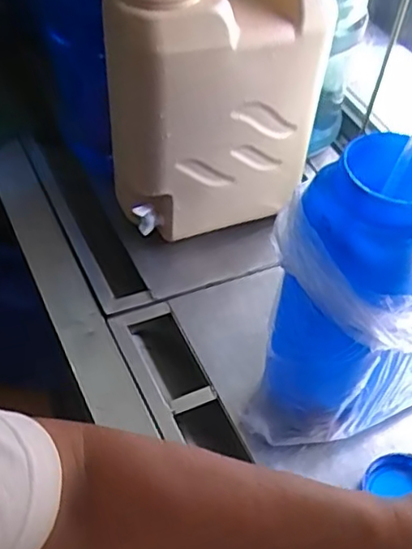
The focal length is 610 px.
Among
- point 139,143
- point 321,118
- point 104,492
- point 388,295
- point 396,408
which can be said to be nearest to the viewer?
point 104,492

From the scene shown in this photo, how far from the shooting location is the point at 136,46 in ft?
3.041

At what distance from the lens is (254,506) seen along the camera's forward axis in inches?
14.02

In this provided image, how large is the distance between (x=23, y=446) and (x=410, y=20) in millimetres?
1734

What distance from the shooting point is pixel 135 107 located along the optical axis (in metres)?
1.019

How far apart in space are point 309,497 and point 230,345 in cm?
67.4

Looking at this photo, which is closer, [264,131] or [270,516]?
[270,516]

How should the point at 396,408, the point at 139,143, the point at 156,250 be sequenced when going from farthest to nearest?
the point at 156,250, the point at 139,143, the point at 396,408

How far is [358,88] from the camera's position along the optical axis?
1477mm

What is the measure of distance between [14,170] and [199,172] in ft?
1.343

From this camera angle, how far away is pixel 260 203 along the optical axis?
1.190 m

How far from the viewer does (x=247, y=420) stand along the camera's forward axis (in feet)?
2.880

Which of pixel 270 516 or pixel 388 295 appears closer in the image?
pixel 270 516

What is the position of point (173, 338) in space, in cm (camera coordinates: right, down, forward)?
(-5.7, 11.4, 106.3)

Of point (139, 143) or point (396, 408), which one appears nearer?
point (396, 408)

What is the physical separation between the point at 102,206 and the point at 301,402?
634mm

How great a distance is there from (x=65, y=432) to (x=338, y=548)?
0.189m

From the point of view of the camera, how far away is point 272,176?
1.149 metres

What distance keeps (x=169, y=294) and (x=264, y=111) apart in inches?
13.29

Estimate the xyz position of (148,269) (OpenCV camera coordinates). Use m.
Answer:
(-0.103, -0.004, 1.125)

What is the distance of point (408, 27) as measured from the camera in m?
1.753

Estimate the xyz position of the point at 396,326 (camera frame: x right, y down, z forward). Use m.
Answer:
(0.204, 0.056, 0.644)

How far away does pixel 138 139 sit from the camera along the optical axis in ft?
3.415
